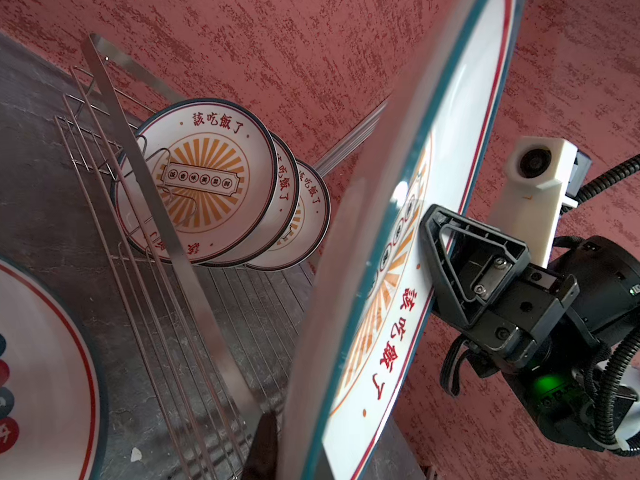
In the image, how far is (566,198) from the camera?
24.4cm

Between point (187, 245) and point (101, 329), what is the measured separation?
10.3 cm

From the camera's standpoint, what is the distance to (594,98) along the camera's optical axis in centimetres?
75.7

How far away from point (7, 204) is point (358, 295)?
0.312 m

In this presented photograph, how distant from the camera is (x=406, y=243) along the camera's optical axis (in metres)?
0.171

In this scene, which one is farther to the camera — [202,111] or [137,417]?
[202,111]

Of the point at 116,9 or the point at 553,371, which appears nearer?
the point at 553,371

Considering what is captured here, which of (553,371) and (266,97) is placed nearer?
(553,371)

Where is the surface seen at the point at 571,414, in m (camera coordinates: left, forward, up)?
(-0.195, 0.272, -0.129)

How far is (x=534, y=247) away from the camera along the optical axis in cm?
24.0

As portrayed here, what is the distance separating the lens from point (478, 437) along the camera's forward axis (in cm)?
71.0

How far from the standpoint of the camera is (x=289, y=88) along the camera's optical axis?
691 mm

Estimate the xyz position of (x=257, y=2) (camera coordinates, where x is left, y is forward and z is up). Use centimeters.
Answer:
(10.5, 51.8, 36.0)

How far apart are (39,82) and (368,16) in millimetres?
580

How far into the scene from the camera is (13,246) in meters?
0.219

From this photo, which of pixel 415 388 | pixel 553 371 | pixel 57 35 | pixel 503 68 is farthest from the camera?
pixel 415 388

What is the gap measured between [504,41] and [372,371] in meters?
0.154

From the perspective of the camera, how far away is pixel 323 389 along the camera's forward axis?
0.071 meters

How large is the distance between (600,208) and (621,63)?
29.7 cm

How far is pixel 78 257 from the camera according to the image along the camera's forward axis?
26.3 cm

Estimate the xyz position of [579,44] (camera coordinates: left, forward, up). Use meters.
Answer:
(-0.570, 0.789, 0.405)

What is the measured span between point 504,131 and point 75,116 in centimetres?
86.1

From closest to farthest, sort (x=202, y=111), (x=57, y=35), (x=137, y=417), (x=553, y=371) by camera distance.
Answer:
(x=137, y=417) → (x=553, y=371) → (x=202, y=111) → (x=57, y=35)
